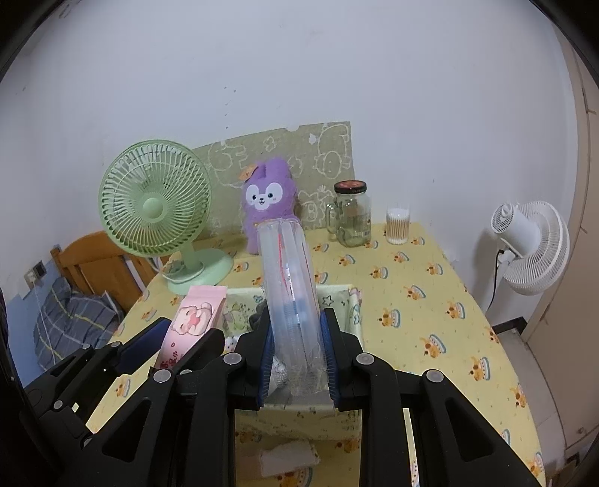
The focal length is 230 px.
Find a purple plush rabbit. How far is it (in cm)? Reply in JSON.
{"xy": [269, 193], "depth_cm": 50.6}
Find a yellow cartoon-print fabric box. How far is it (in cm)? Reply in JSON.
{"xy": [288, 416], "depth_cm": 14.8}
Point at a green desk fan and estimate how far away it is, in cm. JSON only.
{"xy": [154, 190], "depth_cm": 31.7}
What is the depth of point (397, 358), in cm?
26.3
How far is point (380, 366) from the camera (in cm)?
7.2
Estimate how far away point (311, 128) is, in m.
0.50
